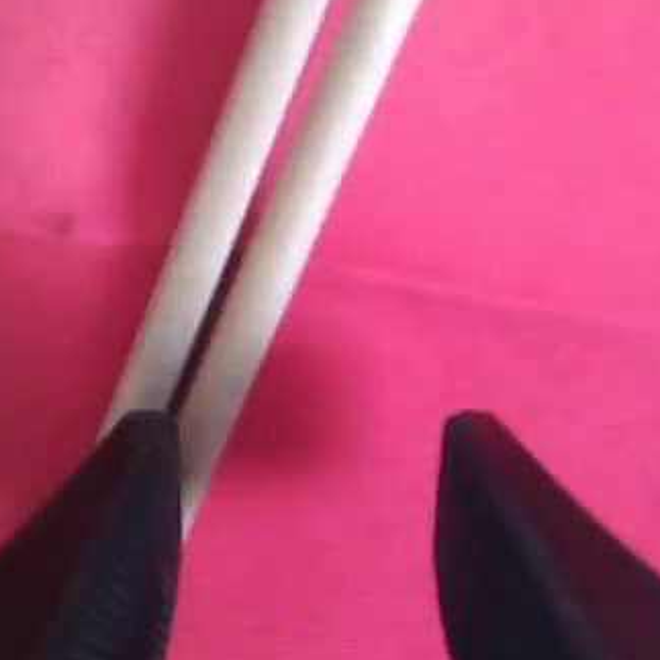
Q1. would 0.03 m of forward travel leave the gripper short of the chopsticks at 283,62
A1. Nope

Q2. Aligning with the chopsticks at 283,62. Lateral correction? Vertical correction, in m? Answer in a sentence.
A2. Shift 0.004 m to the left and 0.048 m up.

